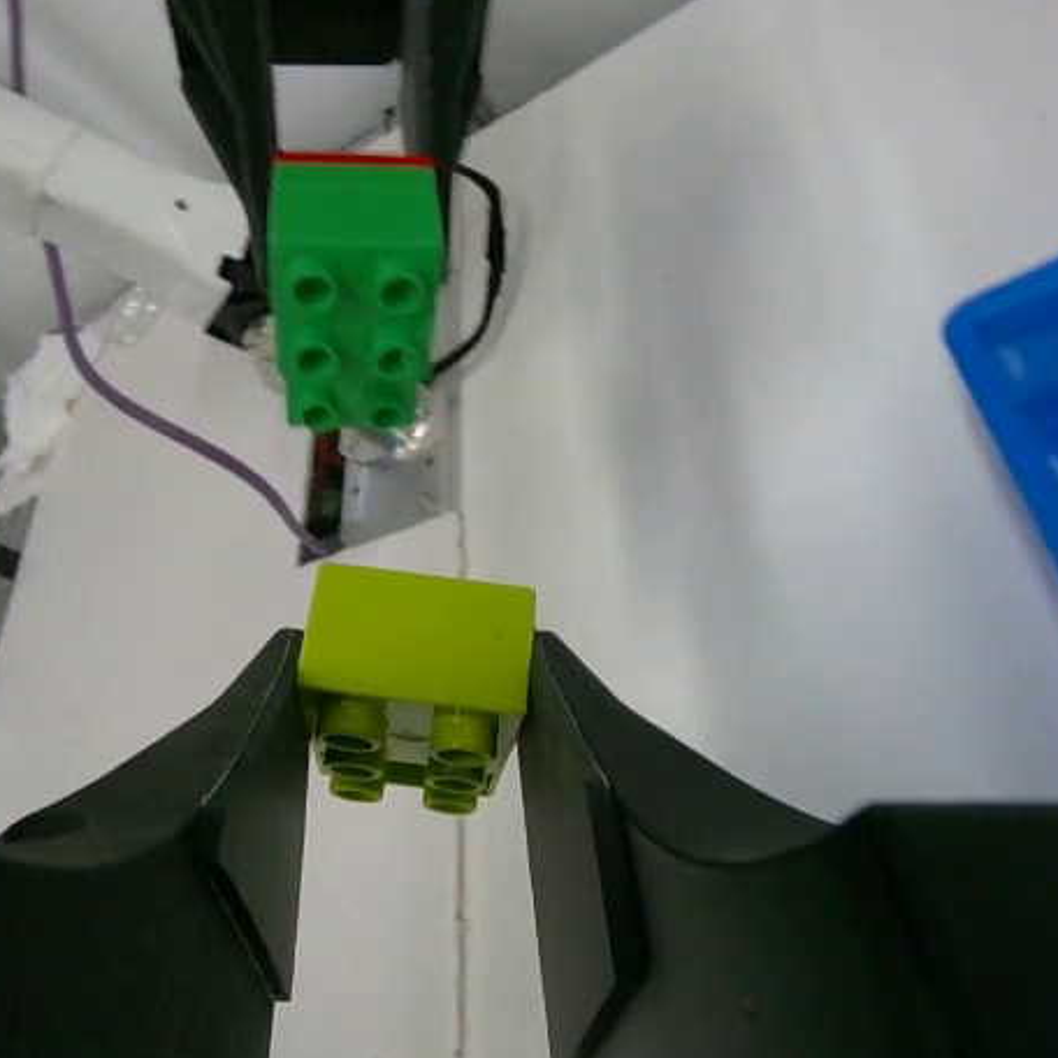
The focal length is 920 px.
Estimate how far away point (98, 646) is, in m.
0.72
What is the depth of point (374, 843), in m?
0.48
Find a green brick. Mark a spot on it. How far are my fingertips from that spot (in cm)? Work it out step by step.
Where the fingertips would meet: at (415, 654), depth ~ 14.9 cm
Green brick: at (356, 244), depth ~ 16.3 cm
Forward = object depth - fingertip depth = 16.3 - 14.9 = 1.4 cm
Right of the fingertips ~ -1.1 cm
Down from the fingertips ~ -7.1 cm
Straight-line distance = sqrt(forward**2 + right**2 + down**2) = sqrt(1.4**2 + (-1.1)**2 + (-7.1)**2) = 7.3 cm
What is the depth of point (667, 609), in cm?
43.6
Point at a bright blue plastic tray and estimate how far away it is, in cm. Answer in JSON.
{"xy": [1056, 346], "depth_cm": 32.7}
